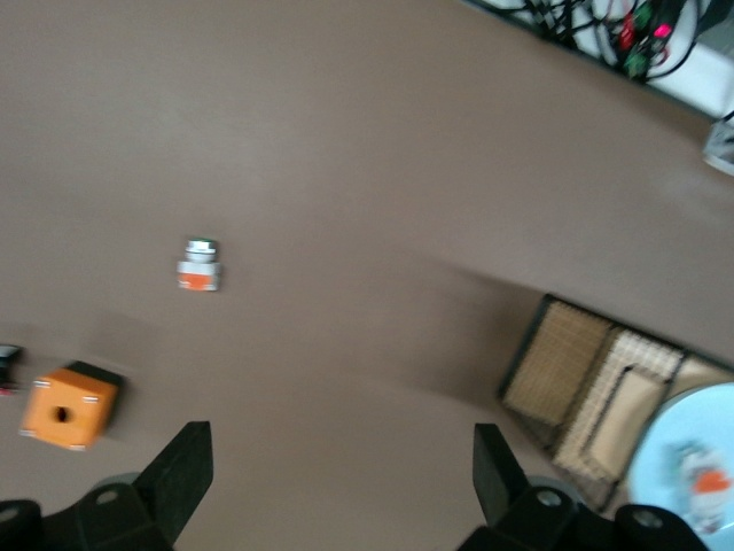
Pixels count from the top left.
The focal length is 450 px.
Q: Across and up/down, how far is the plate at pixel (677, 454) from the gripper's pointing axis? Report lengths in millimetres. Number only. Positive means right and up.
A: (+321, -138)
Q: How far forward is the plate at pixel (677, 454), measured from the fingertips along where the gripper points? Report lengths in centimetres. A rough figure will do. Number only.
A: 27
